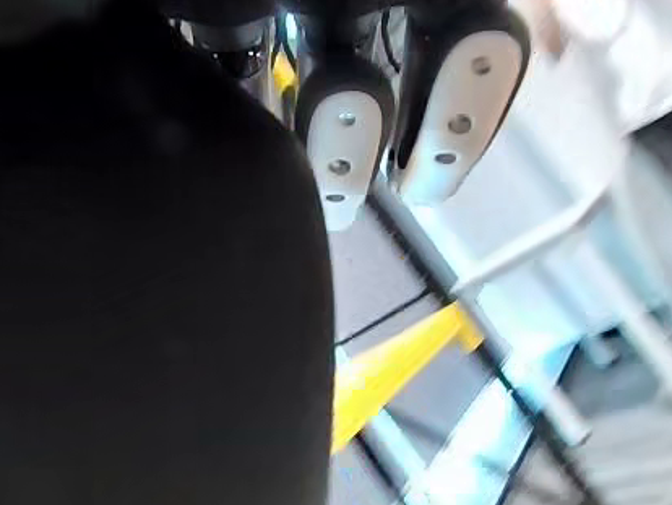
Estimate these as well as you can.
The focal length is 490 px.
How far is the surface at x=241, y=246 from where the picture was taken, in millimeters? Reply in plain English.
The estimated depth of the surface at x=241, y=246 from the camera is 72mm.
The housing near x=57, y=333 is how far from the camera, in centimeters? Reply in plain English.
The distance between the lens and the housing near x=57, y=333 is 5.7cm.
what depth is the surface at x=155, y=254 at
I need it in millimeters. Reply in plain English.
Along the camera's viewing axis, the surface at x=155, y=254 is 66mm out.
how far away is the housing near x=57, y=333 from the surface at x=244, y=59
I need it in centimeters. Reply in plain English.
distance from the surface at x=244, y=59 to the housing near x=57, y=333 is roughly 6.0cm
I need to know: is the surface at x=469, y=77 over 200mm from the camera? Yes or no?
no
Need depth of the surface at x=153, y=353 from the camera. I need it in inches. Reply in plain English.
From where the picture was taken, the surface at x=153, y=353 is about 2.5in away.
